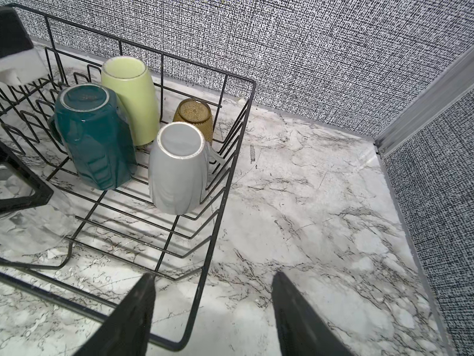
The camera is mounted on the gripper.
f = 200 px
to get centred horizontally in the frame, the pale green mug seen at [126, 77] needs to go right.
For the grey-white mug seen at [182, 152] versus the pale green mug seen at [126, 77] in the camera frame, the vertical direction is down.
